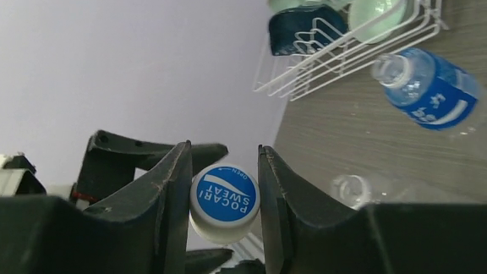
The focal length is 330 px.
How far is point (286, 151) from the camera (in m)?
0.771
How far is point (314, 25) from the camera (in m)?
0.679
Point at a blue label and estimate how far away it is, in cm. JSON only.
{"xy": [227, 190], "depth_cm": 11.7}
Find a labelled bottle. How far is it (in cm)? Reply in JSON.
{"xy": [437, 93], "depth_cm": 29.6}
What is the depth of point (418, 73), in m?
0.298
